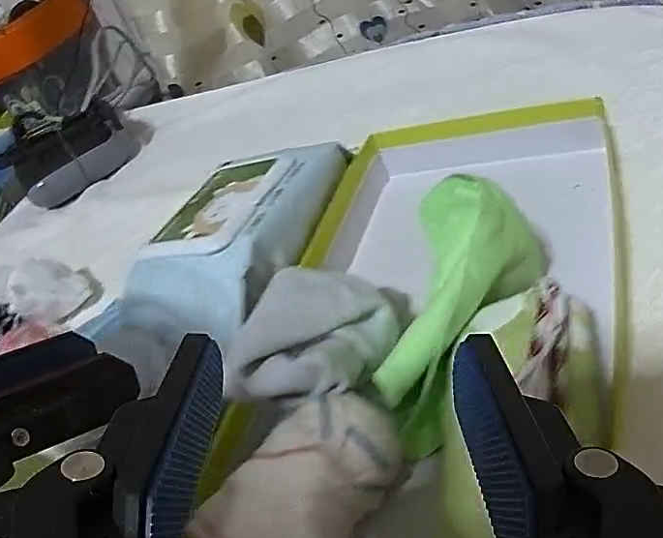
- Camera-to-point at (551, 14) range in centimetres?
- The camera is 49.0 cm from the point at (551, 14).
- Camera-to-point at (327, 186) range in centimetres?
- The camera is 33.9 cm from the point at (327, 186).
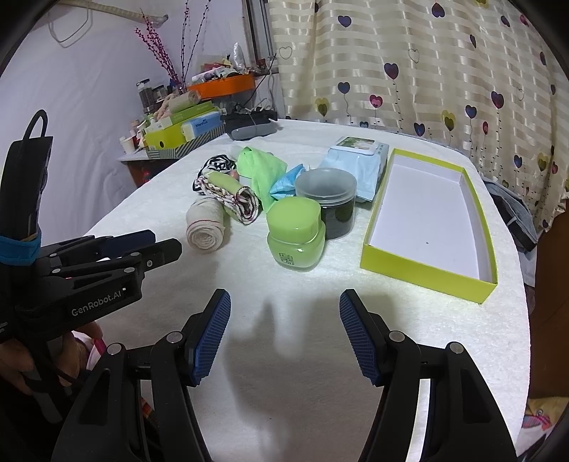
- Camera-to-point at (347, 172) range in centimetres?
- The camera is 24.3 cm from the point at (347, 172).
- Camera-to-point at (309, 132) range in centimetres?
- The camera is 55.1 cm from the point at (309, 132).
